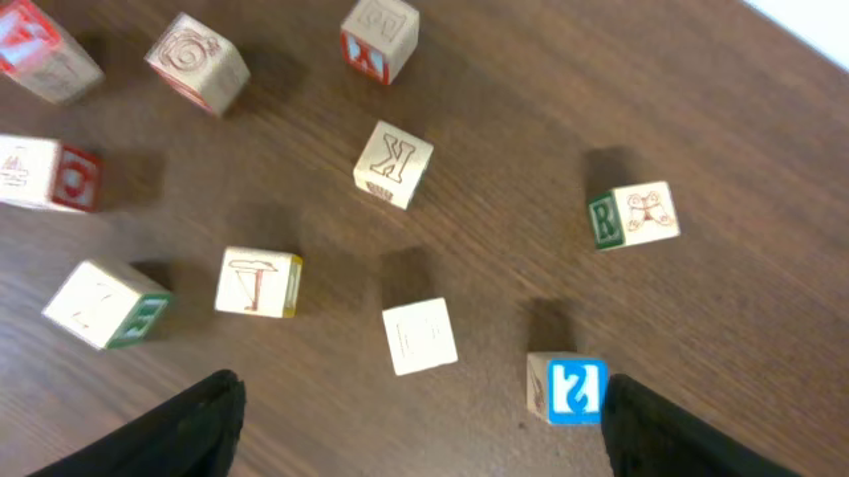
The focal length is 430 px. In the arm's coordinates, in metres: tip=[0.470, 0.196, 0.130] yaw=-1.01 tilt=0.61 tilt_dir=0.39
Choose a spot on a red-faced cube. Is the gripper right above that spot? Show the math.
Red-faced cube: at (48, 171)
Spot straight below the gripper: (393, 351)
Error right in the image ≈ -0.161 m
Error up in the image ≈ 0.080 m
Image right, in the arm's axes = (cos(yaw), sin(yaw)) = (cos(-1.01), sin(-1.01)) = (0.532, -0.847)
Image up, in the arm's axes = (-sin(yaw), cos(yaw)) = (0.847, 0.532)
Move = error right * image right + error up * image up = -0.161 * (0.532, -0.847) + 0.080 * (0.847, 0.532) = (-0.018, 0.179) m
Target = tip + move = (0.470, 0.196) + (-0.018, 0.179) = (0.452, 0.375) m
Distance to move = sqrt((-0.018)^2 + 0.179^2) = 0.180 m
Lined up (within 0.02 m)? 0.180 >= 0.02, so no
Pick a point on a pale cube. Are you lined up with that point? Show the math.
Pale cube: at (260, 272)
Spot straight below the gripper: (393, 351)
Error right in the image ≈ -0.063 m
Error up in the image ≈ 0.036 m
Image right, in the arm's axes = (cos(yaw), sin(yaw)) = (cos(-1.01), sin(-1.01)) = (0.532, -0.847)
Image up, in the arm's axes = (-sin(yaw), cos(yaw)) = (0.847, 0.532)
Move = error right * image right + error up * image up = -0.063 * (0.532, -0.847) + 0.036 * (0.847, 0.532) = (-0.003, 0.073) m
Target = tip + move = (0.470, 0.196) + (-0.003, 0.073) = (0.467, 0.269) m
Distance to move = sqrt((-0.003)^2 + 0.073^2) = 0.073 m
Lined up (within 0.02 m)? 0.073 >= 0.02, so no
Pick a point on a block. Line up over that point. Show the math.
Block: at (195, 60)
Spot straight below the gripper: (393, 351)
Error right in the image ≈ -0.101 m
Error up in the image ≈ 0.140 m
Image right, in the arm's axes = (cos(yaw), sin(yaw)) = (cos(-1.01), sin(-1.01)) = (0.532, -0.847)
Image up, in the arm's axes = (-sin(yaw), cos(yaw)) = (0.847, 0.532)
Move = error right * image right + error up * image up = -0.101 * (0.532, -0.847) + 0.140 * (0.847, 0.532) = (0.065, 0.160) m
Target = tip + move = (0.470, 0.196) + (0.065, 0.160) = (0.535, 0.356) m
Distance to move = sqrt(0.065^2 + 0.160^2) = 0.173 m
Lined up to begin with (within 0.02 m)? 0.173 >= 0.02, so no
